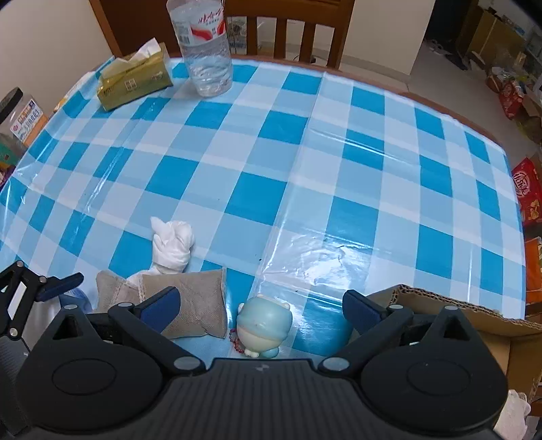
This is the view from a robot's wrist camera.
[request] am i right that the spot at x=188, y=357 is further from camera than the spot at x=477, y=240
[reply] no
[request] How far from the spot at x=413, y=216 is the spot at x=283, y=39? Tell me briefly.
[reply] Around 619 mm.
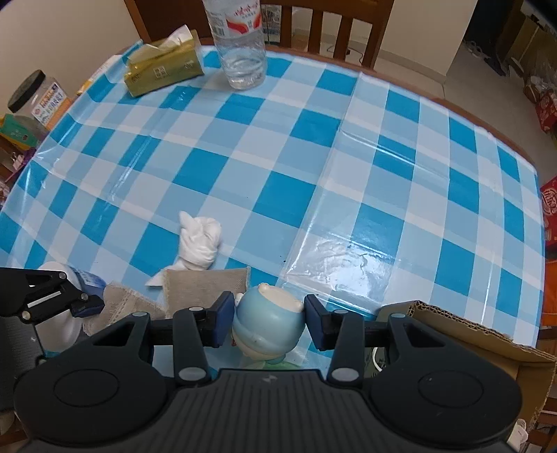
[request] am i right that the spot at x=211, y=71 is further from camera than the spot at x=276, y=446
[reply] yes
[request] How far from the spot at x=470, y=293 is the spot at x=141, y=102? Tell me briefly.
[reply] Around 542 mm.
